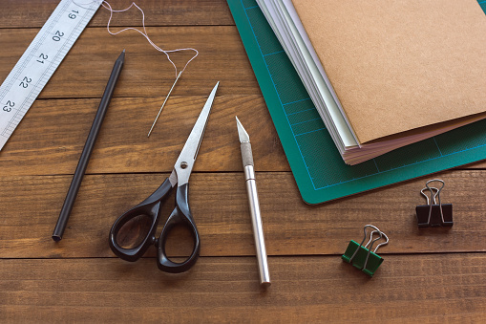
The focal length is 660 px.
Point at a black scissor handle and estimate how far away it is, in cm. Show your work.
Location: (171, 223)
Edge pixels: (174, 272), (184, 183)
Size in the image = sqrt((184 - 174)**2 + (272 - 183)**2) = 90 px
True size ~ 7.3 cm
Depth = focal length * true size / size in the image = 660 * 7.3 / 90 = 53.5 cm
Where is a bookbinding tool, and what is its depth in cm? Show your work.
Location: (157, 205)
Edge pixels: (136, 260), (218, 82)
Size in the image = sqrt((218 - 136)**2 + (260 - 82)**2) = 196 px
True size ~ 16.1 cm
Depth = focal length * true size / size in the image = 660 * 16.1 / 196 = 54.2 cm
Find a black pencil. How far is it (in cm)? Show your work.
Location: (87, 149)
Edge pixels: (56, 241), (123, 50)
Size in the image = sqrt((123 - 56)**2 + (241 - 50)**2) = 202 px
True size ~ 17.4 cm
Depth = focal length * true size / size in the image = 660 * 17.4 / 202 = 56.9 cm
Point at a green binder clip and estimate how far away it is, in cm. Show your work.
Location: (366, 252)
Edge pixels: (357, 268), (378, 229)
Size in the image = sqrt((378 - 357)**2 + (268 - 229)**2) = 44 px
True size ~ 3.5 cm
Depth = focal length * true size / size in the image = 660 * 3.5 / 44 = 52.5 cm
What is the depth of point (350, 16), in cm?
61.9
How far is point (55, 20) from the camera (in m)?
0.659
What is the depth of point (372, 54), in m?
0.599
